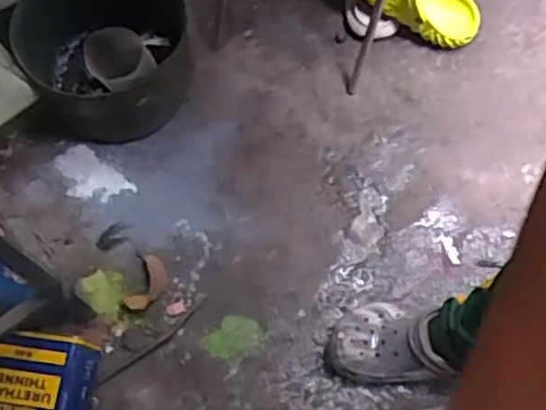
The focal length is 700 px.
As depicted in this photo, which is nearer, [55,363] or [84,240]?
[55,363]

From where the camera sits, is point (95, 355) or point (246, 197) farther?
point (246, 197)

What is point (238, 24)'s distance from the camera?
1386 millimetres

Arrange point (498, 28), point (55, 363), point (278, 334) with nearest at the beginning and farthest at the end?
1. point (55, 363)
2. point (278, 334)
3. point (498, 28)

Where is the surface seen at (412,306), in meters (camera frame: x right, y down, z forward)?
(0.232, 0.168, 1.168)

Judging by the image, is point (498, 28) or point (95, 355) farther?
point (498, 28)

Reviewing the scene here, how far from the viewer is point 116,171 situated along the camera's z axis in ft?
4.188

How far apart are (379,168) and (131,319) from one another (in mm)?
515

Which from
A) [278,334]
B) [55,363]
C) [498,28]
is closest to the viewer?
[55,363]

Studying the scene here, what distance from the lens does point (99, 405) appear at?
1120 millimetres

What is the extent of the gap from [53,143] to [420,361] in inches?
29.55

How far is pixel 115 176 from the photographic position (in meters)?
1.272

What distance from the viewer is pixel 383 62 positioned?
1342 millimetres

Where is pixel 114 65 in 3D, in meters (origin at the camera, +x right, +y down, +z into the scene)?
(-0.260, -0.230, 1.151)

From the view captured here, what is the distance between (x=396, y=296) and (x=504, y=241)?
21.3 centimetres

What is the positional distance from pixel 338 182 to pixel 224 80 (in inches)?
11.62

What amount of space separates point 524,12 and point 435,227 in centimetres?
48.3

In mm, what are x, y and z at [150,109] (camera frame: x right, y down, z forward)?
(-208, -162, 1187)

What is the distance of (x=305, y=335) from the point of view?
3.845 ft

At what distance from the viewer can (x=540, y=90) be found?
1293 mm

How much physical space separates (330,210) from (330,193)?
33mm

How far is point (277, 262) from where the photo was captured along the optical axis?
121.4cm

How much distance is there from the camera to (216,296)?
119.4 cm
